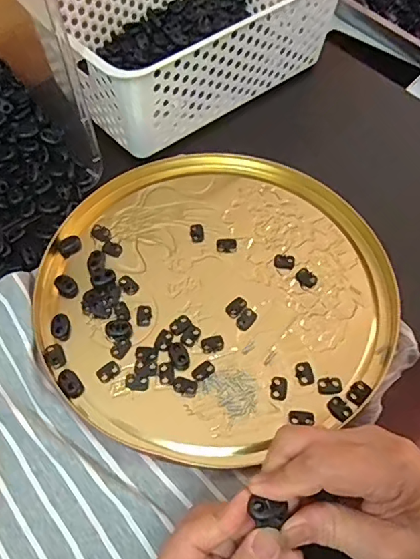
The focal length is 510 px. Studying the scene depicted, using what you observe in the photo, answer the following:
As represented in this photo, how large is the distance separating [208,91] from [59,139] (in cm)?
15.7

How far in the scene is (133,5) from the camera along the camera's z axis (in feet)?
2.002

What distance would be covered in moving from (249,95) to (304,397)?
13.87 inches

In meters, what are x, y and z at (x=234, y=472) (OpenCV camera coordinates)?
(0.017, 0.138, 0.358)

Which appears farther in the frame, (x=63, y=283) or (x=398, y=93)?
(x=398, y=93)

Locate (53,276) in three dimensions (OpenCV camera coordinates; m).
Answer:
(-0.138, -0.002, 0.438)

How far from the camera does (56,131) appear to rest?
49.4 centimetres

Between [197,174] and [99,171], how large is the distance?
10.0cm

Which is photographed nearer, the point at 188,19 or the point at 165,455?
the point at 165,455

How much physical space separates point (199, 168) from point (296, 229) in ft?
0.385

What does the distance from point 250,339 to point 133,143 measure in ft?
0.787

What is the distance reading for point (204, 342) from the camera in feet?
1.343

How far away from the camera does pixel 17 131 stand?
1.601 ft

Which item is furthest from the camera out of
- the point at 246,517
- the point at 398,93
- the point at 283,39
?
the point at 398,93

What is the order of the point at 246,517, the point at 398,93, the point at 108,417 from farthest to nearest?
1. the point at 398,93
2. the point at 108,417
3. the point at 246,517

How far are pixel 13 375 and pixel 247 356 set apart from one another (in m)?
0.186

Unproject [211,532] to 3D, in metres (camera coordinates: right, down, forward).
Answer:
(0.001, 0.136, 0.268)

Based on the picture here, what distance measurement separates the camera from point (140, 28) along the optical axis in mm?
611

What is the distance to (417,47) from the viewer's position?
0.778 metres

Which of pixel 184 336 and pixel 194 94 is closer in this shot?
pixel 184 336

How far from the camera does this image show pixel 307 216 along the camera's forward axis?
1.582 feet

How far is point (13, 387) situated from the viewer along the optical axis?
1.262 ft

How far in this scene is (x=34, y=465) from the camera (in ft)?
1.167
